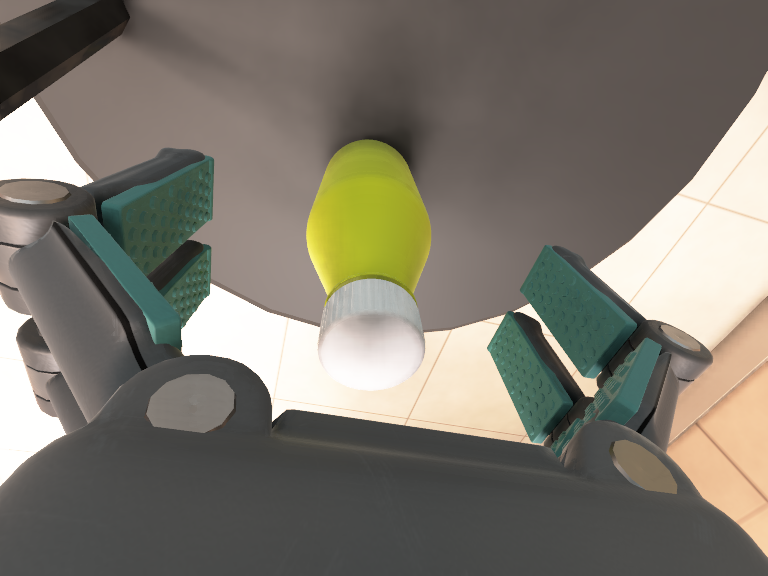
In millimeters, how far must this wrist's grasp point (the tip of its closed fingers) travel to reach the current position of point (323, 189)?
49

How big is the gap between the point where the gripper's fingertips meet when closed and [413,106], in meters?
0.128

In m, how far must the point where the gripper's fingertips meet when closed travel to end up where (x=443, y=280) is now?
0.152

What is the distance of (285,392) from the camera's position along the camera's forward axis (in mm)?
790

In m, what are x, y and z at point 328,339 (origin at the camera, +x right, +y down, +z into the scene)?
(-0.014, 0.013, 0.092)

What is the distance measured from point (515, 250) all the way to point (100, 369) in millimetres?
258

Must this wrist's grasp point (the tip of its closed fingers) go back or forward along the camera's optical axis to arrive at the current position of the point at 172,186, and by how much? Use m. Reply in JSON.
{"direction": "back", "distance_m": 0.044}

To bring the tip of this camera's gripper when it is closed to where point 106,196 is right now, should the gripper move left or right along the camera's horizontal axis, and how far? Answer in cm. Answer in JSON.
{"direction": "left", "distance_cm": 5.3}

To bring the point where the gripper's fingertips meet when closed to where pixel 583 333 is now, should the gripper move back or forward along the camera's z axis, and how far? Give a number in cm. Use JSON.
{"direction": "back", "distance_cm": 2.9}

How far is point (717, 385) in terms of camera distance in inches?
29.62

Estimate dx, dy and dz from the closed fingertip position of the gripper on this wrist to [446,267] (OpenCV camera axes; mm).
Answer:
(51, -8, 138)

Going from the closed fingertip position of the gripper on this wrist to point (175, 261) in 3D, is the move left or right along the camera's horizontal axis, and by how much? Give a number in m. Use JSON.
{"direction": "left", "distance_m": 0.059}

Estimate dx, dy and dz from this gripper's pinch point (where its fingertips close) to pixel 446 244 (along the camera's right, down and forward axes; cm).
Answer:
(4.9, -2.5, 12.8)

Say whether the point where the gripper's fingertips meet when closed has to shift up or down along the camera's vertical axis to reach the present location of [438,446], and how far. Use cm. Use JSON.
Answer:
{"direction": "down", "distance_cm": 2.7}

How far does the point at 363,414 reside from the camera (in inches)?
33.12

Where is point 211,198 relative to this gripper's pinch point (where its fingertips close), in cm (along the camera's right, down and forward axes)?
(-5.0, -2.1, -1.8)

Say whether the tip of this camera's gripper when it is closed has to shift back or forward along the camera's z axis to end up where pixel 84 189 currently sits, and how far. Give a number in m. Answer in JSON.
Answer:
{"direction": "back", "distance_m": 0.061}

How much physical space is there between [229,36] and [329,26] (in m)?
0.053

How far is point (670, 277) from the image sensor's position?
669 millimetres

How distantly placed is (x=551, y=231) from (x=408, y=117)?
0.130 m
